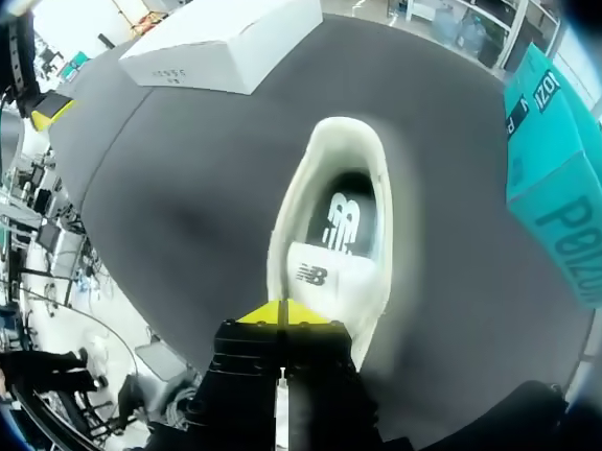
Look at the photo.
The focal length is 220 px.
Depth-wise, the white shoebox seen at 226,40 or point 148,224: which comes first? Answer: The white shoebox seen at 226,40 is nearer the lens.
